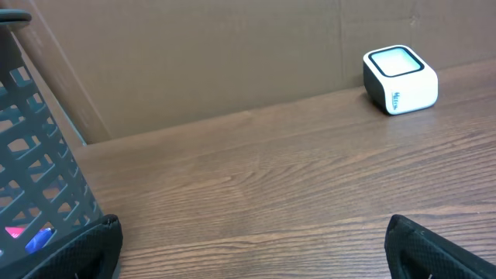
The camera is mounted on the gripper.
Query: Would the hand remain short of the white barcode scanner following a 0.3 m forward move along its axis? Return a boolean.
Result: True
Query: You're trying to reach the white barcode scanner. Move left or right?
Result: right
